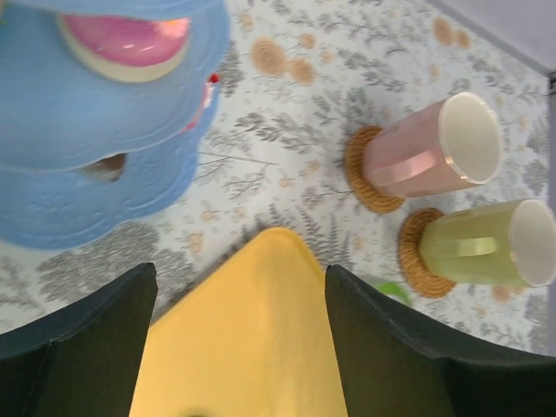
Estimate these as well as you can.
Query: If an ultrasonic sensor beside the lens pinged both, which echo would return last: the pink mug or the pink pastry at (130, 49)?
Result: The pink mug
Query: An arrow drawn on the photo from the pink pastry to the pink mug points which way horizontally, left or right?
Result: Right
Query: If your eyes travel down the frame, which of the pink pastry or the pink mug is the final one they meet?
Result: The pink mug
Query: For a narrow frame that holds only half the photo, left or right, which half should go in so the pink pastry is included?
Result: Left
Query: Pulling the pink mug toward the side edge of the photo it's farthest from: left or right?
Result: Left
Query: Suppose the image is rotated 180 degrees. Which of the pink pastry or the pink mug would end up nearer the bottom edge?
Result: The pink pastry
